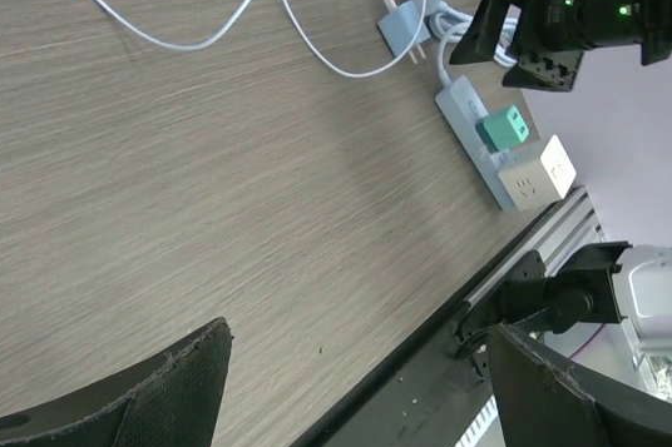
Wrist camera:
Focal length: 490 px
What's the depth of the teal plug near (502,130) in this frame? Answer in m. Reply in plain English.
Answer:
The estimated depth of the teal plug near (502,130) from the camera is 0.555 m.
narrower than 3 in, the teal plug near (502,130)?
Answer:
Yes
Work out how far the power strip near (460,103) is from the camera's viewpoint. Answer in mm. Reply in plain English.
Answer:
The camera sees the power strip near (460,103) at a depth of 564 mm.
